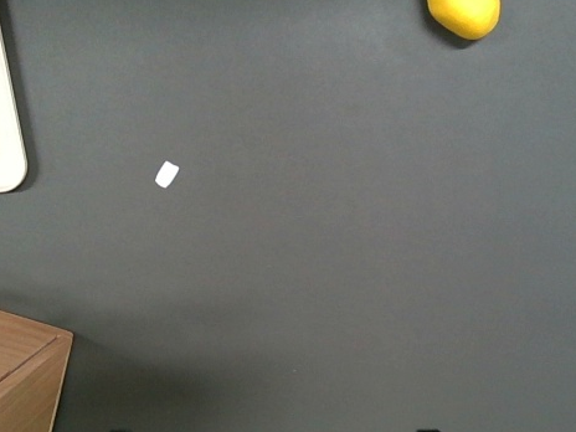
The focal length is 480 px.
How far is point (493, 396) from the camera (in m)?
0.647
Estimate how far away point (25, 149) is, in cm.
54.9
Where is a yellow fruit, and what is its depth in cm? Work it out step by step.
Position in the image: (463, 1)
Edge pixels: (428, 8), (499, 8)
Size in the image = 499 - 428 = 71 px
Real size ≈ 7.1 cm
Depth = focal length × real size / size in the image = 480 × 7.1 / 71 = 48.0 cm
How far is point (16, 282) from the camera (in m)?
0.590
